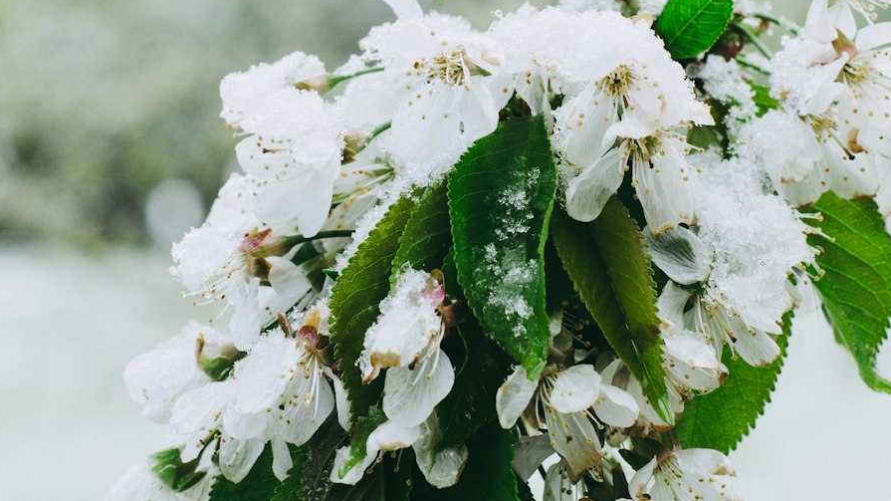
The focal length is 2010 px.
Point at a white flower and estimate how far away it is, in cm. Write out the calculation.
Location: (628, 125)
Edge pixels: (620, 17), (653, 230)
Size in the image = √((653 - 620)² + (230 - 17)²) = 216 px
Actual size ≈ 3.4 cm
Distance from the camera = focal length · actual size / size in the image = 2010 · 3.4 / 216 = 31.6 cm
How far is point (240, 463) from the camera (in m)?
0.336
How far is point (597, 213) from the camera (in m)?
0.321
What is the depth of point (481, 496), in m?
0.324
